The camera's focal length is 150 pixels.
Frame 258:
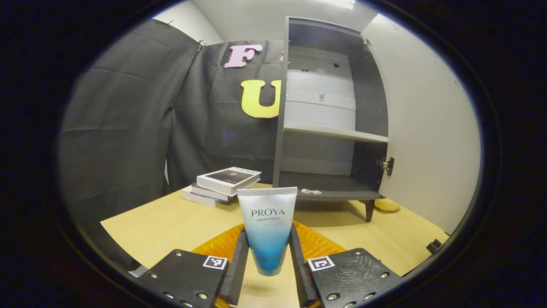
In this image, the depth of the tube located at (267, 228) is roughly 4.4 inches.
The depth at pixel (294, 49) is 25.6 inches.
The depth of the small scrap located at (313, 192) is 16.0 inches.
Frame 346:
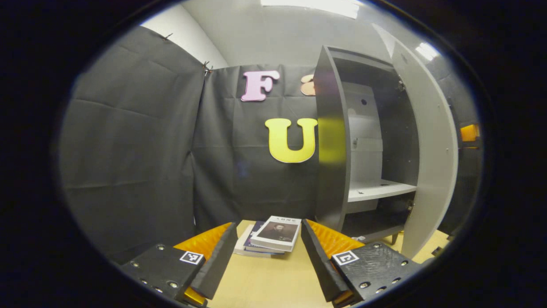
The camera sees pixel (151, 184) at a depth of 23.3 inches.
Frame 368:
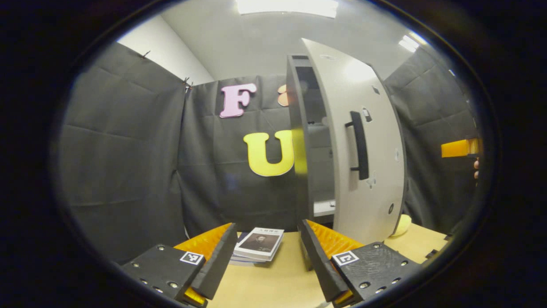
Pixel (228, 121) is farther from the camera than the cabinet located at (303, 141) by 25.3 inches.
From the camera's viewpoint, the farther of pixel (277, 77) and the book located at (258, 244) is pixel (277, 77).
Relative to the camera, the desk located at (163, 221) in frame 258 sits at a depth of 12.3 inches.
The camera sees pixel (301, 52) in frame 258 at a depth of 25.6 inches.
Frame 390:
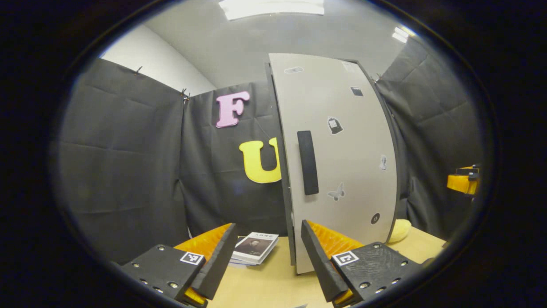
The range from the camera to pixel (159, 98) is 36.5 inches.
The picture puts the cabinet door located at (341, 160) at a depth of 16.3 inches.
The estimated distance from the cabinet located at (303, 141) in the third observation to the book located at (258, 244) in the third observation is 22.5 inches.
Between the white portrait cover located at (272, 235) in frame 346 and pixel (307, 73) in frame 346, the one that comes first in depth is the white portrait cover located at (272, 235) in frame 346.
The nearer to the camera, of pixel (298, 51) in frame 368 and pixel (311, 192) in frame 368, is pixel (311, 192) in frame 368.
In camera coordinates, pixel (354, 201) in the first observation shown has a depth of 24.6 inches.
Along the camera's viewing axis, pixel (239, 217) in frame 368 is 36.5 inches out.
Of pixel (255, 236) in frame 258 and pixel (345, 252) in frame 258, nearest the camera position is pixel (345, 252) in frame 258.
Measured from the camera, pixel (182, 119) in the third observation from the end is 35.3 inches away.
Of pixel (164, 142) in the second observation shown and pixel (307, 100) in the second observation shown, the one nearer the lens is pixel (164, 142) in the second observation shown.
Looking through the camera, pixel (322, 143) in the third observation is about 29.1 inches away.
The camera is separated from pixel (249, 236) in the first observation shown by 4.4 inches.
